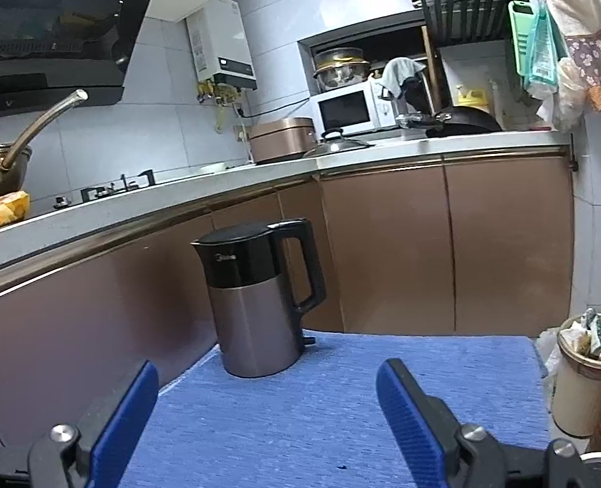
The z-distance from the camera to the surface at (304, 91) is 1715 mm.
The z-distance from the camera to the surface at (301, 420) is 422 mm.
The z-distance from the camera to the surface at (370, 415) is 408 mm.
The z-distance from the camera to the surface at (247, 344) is 547 mm.
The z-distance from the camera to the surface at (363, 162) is 1151 mm.
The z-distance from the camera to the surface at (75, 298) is 429 mm.
